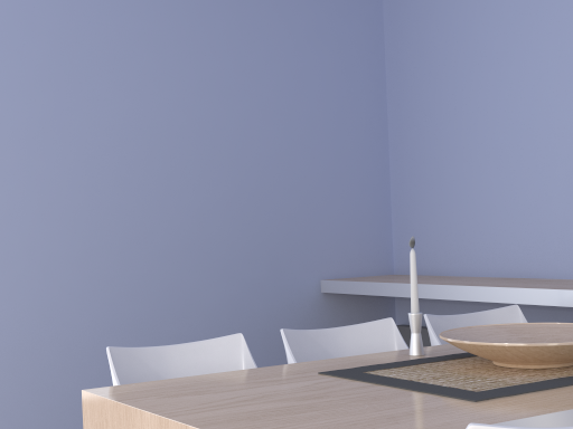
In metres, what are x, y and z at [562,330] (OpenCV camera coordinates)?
(0.77, 0.33, 2.79)

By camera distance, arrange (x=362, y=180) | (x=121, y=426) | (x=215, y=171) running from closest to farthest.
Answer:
(x=121, y=426) → (x=215, y=171) → (x=362, y=180)

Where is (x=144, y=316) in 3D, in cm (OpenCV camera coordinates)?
(-63, 46, 442)

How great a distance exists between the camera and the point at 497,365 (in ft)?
8.51

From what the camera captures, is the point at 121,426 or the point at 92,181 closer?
the point at 121,426

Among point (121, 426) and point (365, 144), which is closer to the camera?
point (121, 426)

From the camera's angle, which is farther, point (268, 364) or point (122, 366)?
point (268, 364)

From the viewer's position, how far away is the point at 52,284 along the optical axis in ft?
13.8

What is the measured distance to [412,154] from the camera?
5.02m

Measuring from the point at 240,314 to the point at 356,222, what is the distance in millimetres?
810

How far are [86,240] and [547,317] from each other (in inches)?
79.4

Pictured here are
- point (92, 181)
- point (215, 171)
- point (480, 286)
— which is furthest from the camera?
point (215, 171)

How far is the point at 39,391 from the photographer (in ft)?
13.6

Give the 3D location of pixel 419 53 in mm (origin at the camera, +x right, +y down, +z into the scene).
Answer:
(657, -801, 4952)

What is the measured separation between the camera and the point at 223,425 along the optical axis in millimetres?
1956

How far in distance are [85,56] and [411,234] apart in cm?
184

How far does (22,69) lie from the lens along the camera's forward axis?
4.17 meters

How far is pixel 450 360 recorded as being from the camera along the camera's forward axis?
8.98ft

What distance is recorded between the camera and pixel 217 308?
4.61m

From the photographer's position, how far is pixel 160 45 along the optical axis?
450 centimetres

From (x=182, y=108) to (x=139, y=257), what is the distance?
2.34 ft

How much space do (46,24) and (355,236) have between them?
72.6 inches

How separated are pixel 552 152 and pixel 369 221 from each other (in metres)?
1.15
